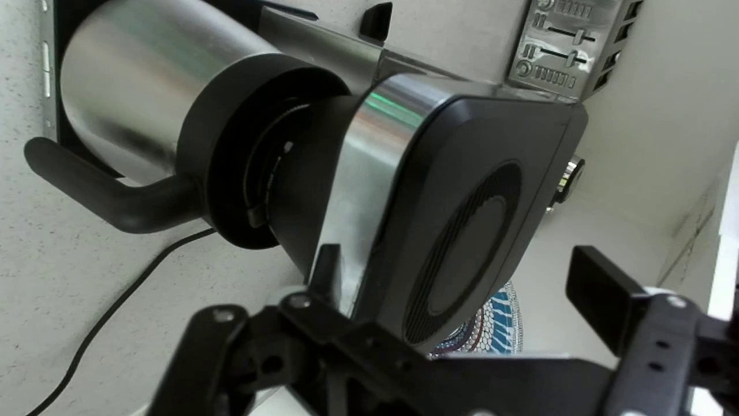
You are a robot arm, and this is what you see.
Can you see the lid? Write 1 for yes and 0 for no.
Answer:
1
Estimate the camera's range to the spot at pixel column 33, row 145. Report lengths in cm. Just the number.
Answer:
25.6
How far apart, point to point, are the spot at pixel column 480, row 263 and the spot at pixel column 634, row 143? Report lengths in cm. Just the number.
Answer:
111.7
